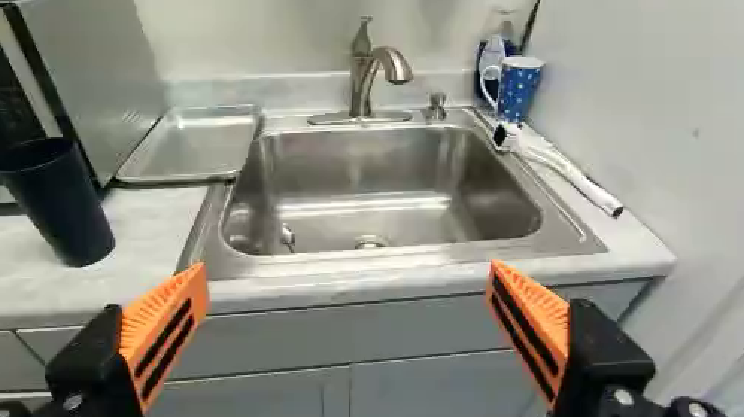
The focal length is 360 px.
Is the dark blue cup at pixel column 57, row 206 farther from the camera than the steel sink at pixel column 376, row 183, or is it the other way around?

Probably the steel sink.

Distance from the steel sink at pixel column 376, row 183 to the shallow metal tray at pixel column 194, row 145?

I get 45.1 centimeters.

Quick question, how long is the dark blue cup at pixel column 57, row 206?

18.4 centimeters or so.

